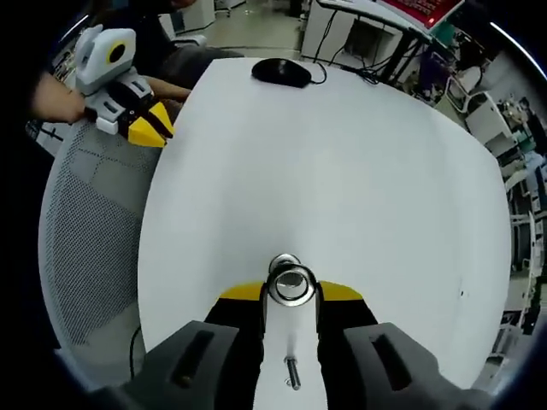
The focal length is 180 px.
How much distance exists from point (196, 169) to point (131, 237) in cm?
14.5

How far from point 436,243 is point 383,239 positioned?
0.13 m

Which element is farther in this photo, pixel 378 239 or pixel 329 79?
pixel 329 79

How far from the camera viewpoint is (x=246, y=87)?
0.880 ft

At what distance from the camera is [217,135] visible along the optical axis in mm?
236

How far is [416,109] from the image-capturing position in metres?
0.30

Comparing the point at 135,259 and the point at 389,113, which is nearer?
the point at 135,259

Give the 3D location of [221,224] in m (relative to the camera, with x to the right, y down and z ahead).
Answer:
(-0.073, 0.024, 0.205)

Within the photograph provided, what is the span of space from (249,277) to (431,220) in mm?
296

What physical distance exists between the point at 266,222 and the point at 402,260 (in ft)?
0.66

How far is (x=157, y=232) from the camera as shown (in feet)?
0.64

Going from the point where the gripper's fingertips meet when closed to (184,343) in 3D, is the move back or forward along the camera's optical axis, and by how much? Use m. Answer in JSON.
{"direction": "back", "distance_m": 0.085}

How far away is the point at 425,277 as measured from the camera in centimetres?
20.4

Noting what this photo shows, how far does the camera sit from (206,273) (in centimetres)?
18.8

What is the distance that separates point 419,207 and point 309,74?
0.984 ft

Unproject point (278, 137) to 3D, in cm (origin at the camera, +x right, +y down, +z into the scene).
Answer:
(-0.7, -9.3, 24.1)

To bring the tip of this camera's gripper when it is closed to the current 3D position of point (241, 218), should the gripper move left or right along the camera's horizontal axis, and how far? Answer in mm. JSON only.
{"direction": "left", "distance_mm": 61}

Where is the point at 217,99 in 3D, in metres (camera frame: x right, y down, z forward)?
(-0.113, -0.180, 0.257)

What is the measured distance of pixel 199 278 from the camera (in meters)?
0.18

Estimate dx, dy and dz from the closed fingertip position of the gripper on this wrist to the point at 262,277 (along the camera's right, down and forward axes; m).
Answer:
(-0.035, 0.027, 0.065)

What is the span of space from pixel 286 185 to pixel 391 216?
15.4cm

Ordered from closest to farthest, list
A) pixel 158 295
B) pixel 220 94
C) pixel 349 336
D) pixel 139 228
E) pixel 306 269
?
pixel 349 336 → pixel 306 269 → pixel 158 295 → pixel 139 228 → pixel 220 94

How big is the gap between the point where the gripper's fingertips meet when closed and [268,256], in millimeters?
77

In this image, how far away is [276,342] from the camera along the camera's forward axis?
172mm

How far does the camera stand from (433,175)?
0.25 m

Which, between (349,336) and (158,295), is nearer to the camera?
(349,336)

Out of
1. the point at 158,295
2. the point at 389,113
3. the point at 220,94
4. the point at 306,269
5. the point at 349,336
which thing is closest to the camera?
the point at 349,336
